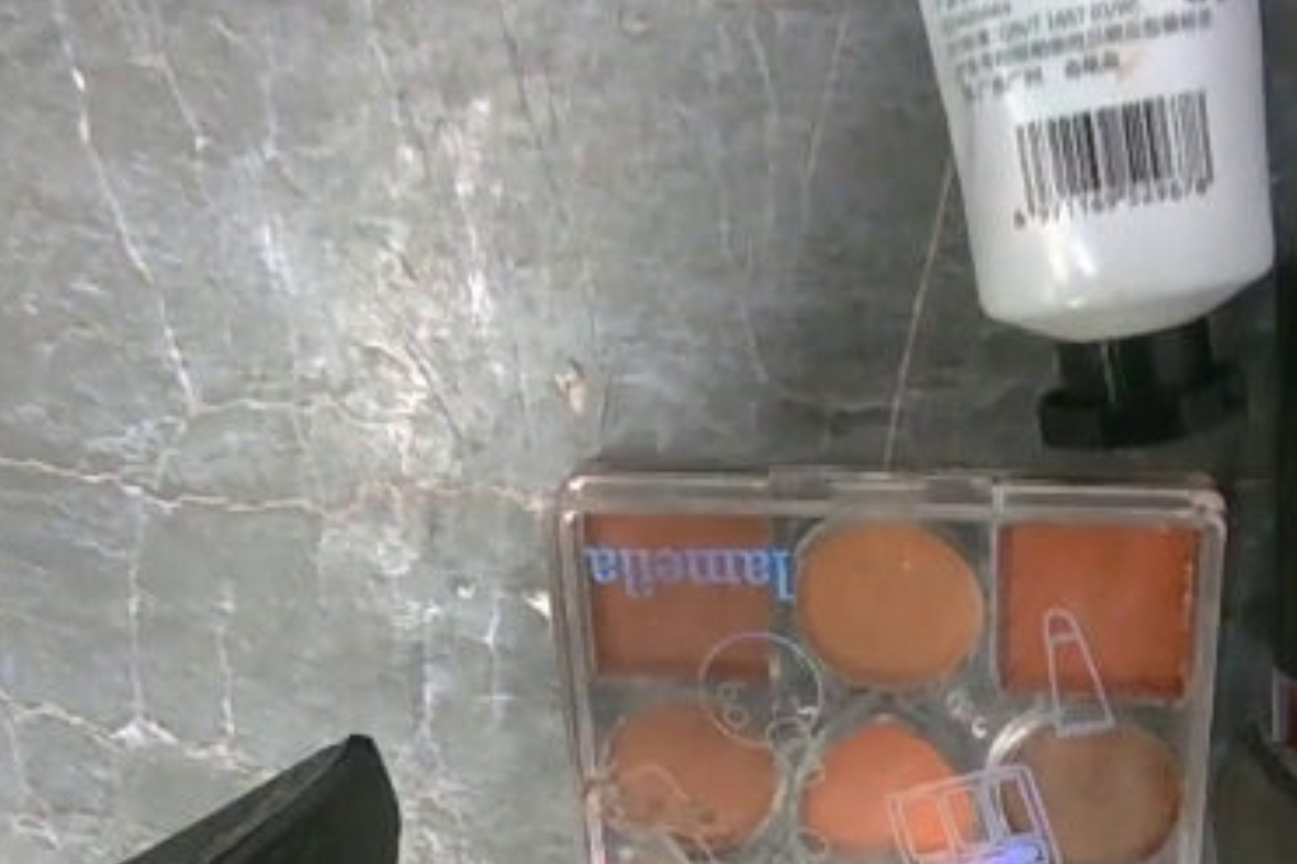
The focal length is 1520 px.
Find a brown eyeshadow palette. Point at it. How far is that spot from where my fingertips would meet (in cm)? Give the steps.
Where the fingertips would meet: pixel (801, 773), depth ≈ 15.0 cm
Brown eyeshadow palette: pixel (893, 659), depth ≈ 15.5 cm
Forward = object depth − fingertip depth = 15.5 − 15.0 = 0.5 cm
Right of the fingertips ≈ 0.9 cm
Down from the fingertips ≈ -1.1 cm
Distance = √(forward² + right² + down²) = √(0.5² + 0.9² + (-1.1)²) = 1.5 cm
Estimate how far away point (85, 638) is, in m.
0.17
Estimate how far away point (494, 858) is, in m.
0.18
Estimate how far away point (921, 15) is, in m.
0.14
